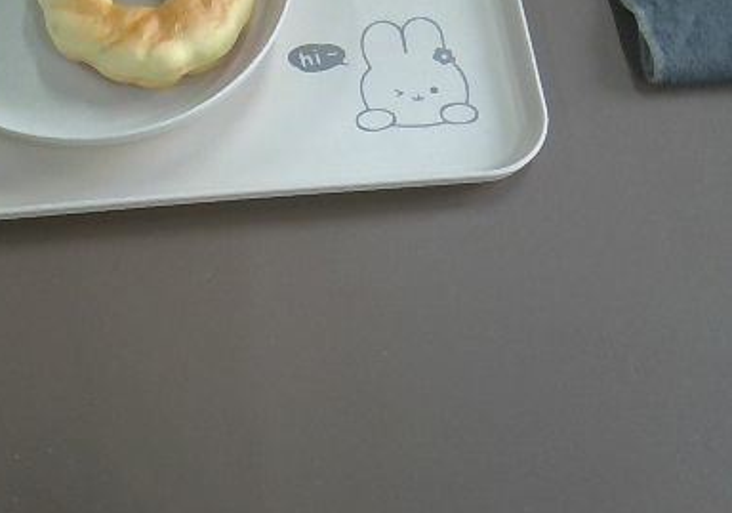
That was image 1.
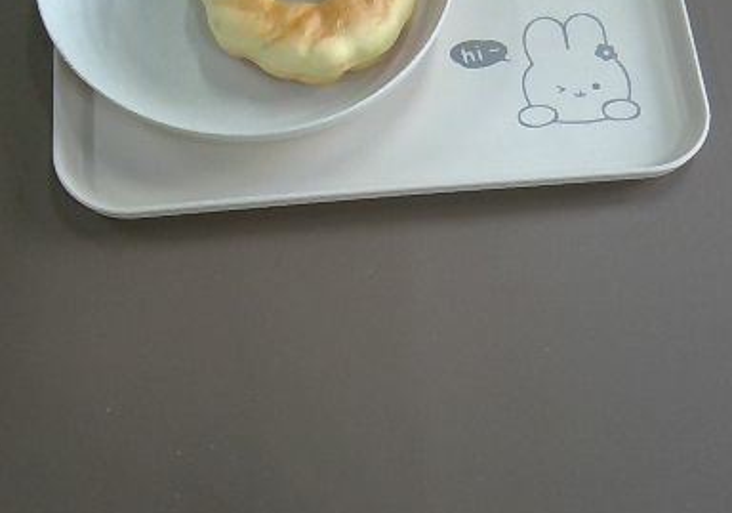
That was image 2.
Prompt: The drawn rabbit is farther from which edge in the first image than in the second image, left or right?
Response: right

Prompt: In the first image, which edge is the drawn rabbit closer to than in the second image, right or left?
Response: left

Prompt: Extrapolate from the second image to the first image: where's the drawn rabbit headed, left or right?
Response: left

